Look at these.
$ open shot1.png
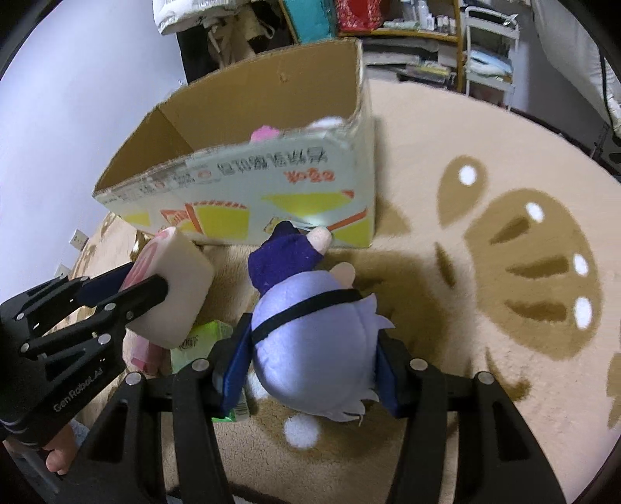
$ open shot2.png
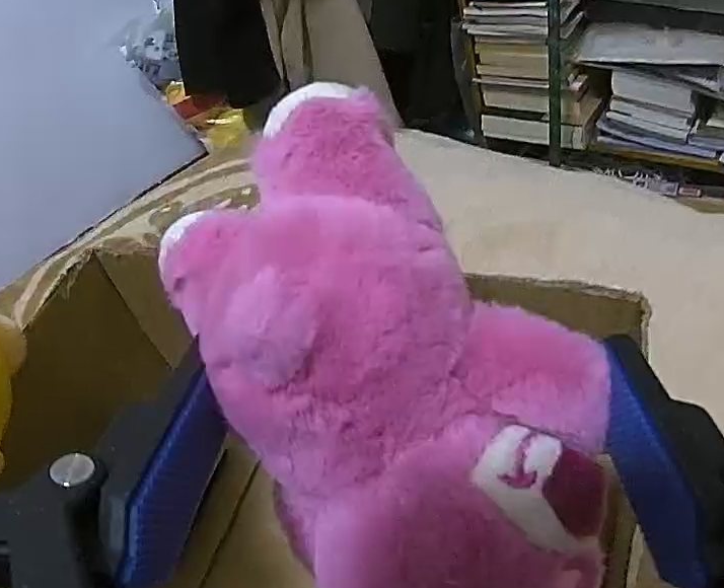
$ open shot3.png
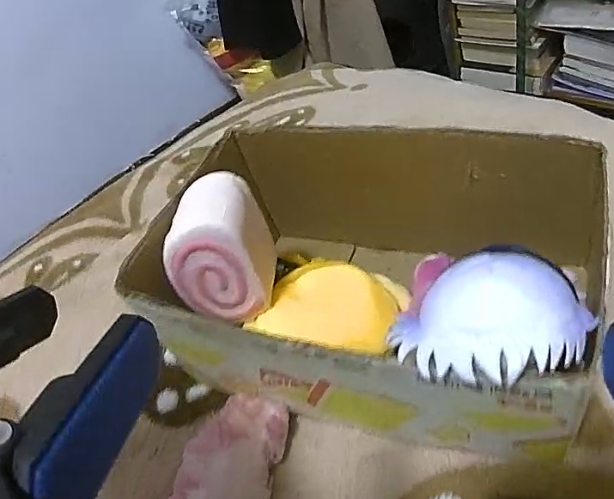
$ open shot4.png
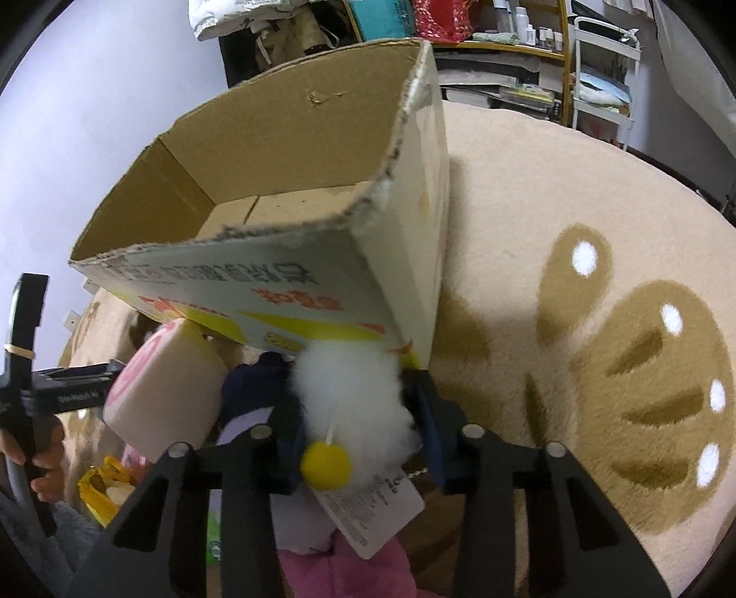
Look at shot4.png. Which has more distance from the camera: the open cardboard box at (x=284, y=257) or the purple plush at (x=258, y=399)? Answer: The purple plush
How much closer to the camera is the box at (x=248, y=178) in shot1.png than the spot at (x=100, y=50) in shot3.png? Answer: 105.9 centimeters
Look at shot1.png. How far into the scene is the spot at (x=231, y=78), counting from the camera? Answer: Roughly 18.2 centimeters
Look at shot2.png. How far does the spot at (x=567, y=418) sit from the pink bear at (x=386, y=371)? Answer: Roughly 3.1 centimeters
